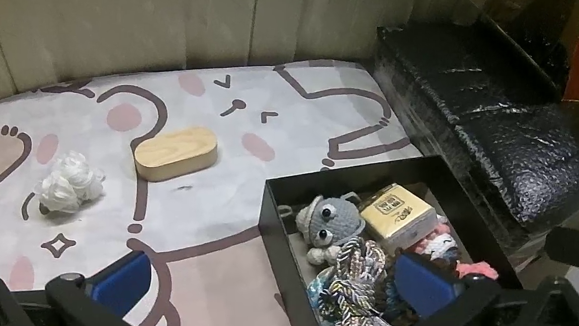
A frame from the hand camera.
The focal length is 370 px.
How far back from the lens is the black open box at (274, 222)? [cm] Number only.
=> 30.1
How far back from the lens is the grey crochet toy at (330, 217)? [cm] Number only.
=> 31.0
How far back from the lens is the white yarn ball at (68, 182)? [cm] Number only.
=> 31.5
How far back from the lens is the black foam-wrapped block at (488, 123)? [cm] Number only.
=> 39.1
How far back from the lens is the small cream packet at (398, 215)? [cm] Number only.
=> 31.1
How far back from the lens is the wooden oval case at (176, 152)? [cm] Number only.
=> 37.9
